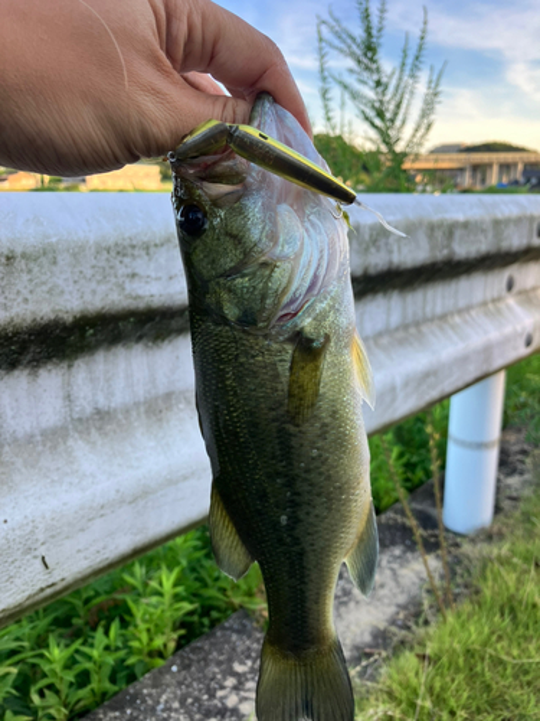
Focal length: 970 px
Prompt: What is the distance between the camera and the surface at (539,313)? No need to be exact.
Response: 2.3 m

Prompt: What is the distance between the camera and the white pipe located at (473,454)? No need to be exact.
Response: 2.3 m

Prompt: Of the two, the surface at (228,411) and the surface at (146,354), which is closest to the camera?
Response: the surface at (228,411)

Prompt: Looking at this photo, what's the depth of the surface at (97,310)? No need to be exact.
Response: 1.2 m

